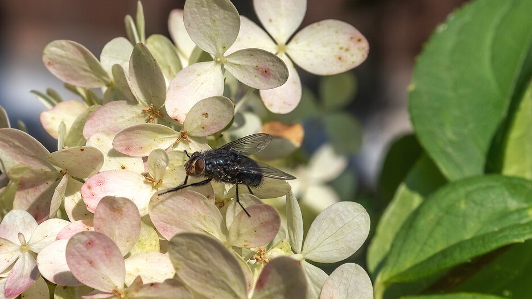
What's the distance from my viewpoint to the fly?
1: 2 inches 2: 4 inches 3: 3 inches

2

